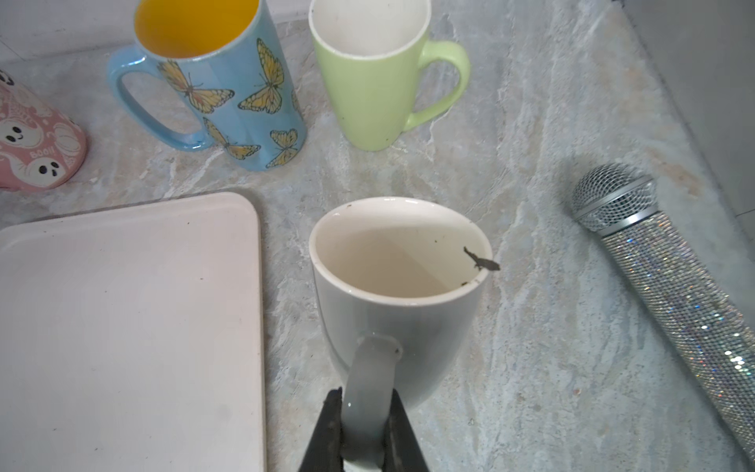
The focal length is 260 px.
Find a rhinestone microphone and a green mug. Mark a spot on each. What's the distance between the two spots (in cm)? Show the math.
Rhinestone microphone: pixel (614, 205), depth ≈ 19.8 cm
Green mug: pixel (386, 56), depth ≈ 17.0 cm
Gap across the image ≈ 19.3 cm
Depth gap = 19.8 − 17.0 = 2.8 cm
Total distance = √(gap across the image² + depth gap²) = √(19.3² + 2.8²) = 19.5 cm
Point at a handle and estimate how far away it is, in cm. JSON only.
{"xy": [127, 61], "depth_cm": 18.2}
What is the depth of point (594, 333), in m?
0.21
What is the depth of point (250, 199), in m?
0.27
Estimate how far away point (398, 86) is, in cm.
19.7
